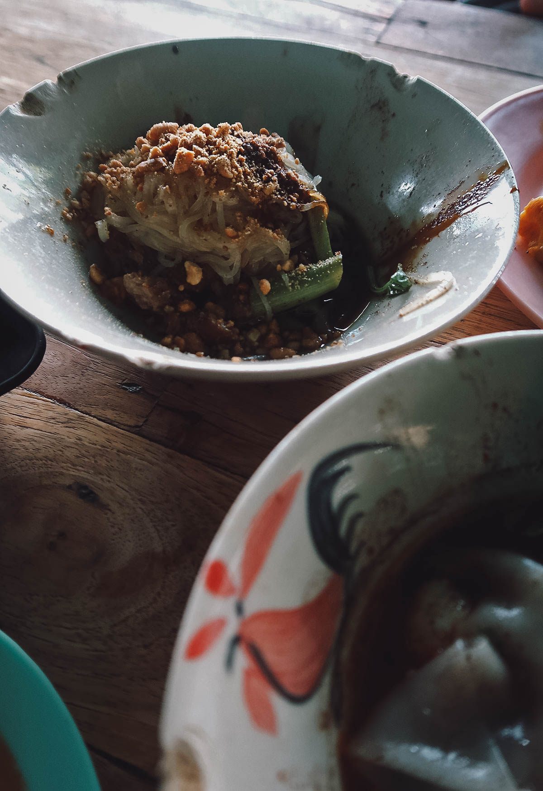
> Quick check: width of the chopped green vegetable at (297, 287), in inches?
0.4
